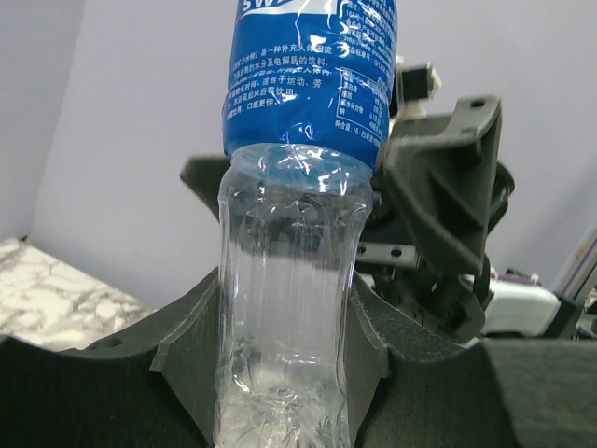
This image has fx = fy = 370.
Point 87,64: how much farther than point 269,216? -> about 616 millimeters
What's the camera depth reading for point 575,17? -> about 564 millimeters
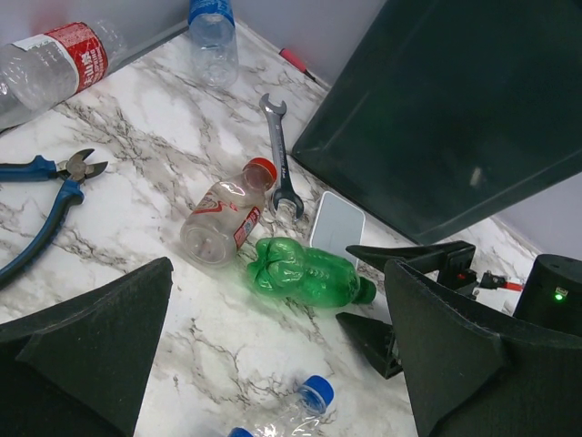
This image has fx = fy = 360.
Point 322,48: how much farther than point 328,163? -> about 146 millimeters
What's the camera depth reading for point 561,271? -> about 248 millimeters
